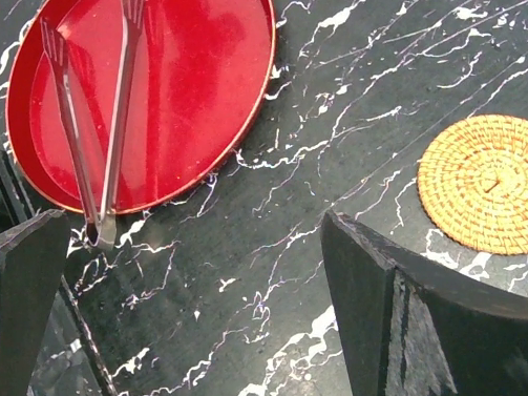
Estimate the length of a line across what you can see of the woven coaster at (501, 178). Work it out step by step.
Actual span ≈ 9.5 cm
Edges: (489, 251), (514, 118)
Span in pixels = √((514 − 489)² + (251 − 118)²) = 135 px
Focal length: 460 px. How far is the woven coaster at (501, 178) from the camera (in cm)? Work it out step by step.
Depth = focal length × actual span ÷ span in pixels = 460 × 9.5 ÷ 135 = 32.4 cm
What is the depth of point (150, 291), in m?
0.393
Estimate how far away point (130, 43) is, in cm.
43.7
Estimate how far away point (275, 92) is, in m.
0.399
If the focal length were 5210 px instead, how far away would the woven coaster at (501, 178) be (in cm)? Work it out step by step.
Depth = focal length × actual span ÷ span in pixels = 5210 × 9.5 ÷ 135 = 366.6 cm
